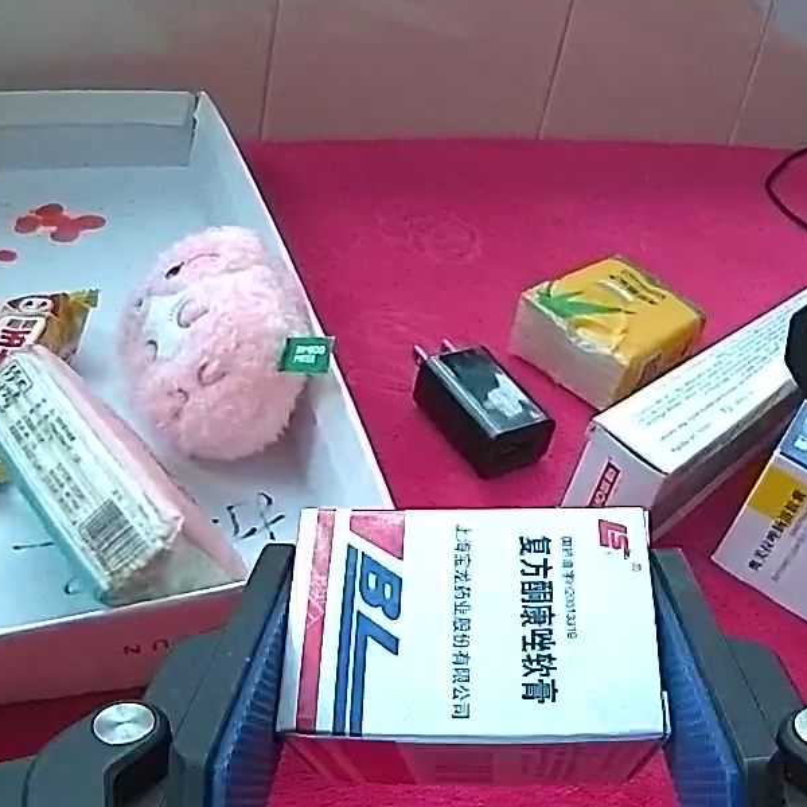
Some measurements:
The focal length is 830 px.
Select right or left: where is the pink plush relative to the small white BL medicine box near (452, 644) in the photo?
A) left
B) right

A

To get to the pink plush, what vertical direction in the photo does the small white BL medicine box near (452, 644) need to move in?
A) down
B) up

B

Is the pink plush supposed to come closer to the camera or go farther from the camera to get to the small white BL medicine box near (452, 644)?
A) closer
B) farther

A

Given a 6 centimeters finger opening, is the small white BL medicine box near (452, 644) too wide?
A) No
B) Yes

A

